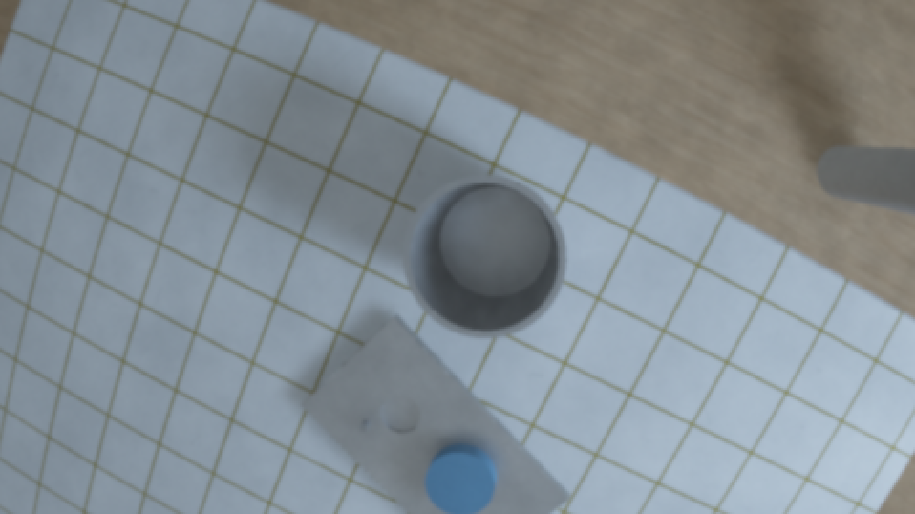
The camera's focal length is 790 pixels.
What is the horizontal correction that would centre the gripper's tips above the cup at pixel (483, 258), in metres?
0.052
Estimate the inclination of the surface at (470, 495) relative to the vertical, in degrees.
90
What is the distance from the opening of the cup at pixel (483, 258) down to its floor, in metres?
0.069
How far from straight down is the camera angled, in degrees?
11
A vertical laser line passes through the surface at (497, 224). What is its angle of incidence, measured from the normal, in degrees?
0
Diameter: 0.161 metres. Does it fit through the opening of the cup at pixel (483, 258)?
No
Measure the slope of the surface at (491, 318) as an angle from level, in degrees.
86
